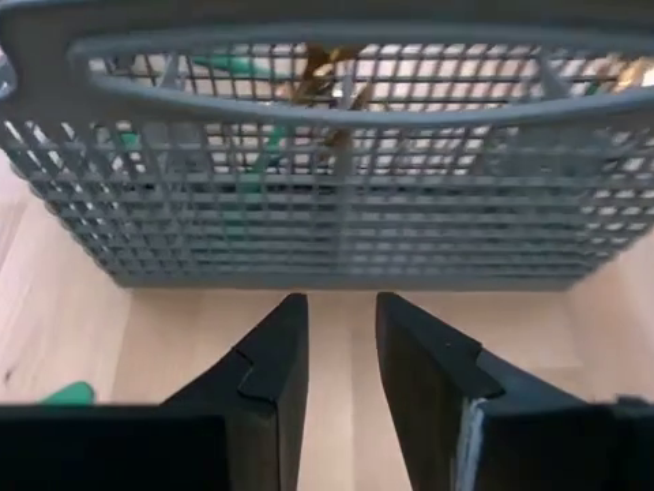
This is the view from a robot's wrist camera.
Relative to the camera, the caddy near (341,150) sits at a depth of 19 centimetres.
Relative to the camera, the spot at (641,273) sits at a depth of 31 centimetres.
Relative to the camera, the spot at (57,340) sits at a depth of 27 centimetres.
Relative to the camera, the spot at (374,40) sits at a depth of 13 centimetres.
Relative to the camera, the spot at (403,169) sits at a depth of 21 centimetres.
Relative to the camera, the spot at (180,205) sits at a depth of 21 centimetres.
